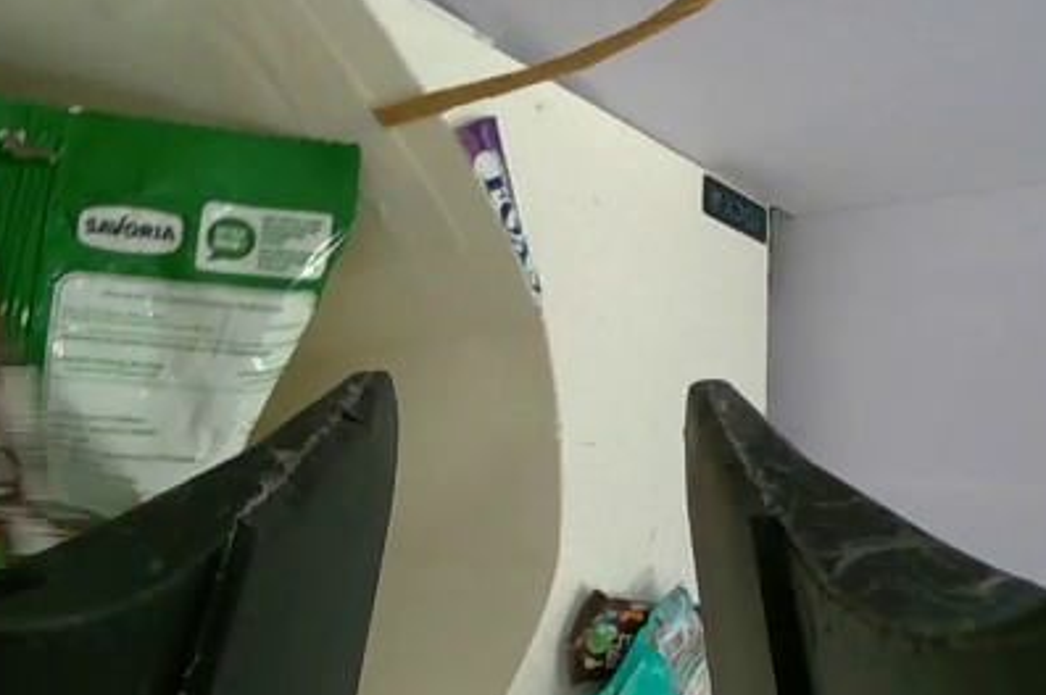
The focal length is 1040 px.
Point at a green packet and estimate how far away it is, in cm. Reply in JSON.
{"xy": [159, 254], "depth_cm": 22.1}
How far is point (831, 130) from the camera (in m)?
0.759
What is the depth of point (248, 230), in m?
0.226
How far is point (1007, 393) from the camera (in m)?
0.821
